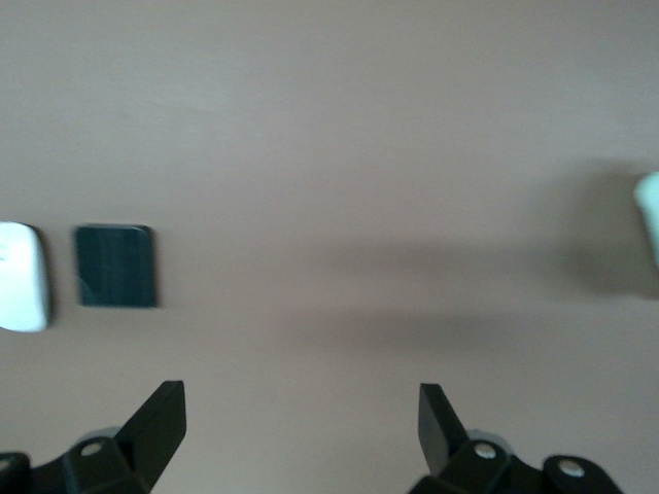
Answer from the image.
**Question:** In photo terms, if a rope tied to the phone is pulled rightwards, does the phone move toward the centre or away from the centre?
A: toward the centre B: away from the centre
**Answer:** A

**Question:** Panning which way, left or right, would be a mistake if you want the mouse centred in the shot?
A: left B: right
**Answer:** B

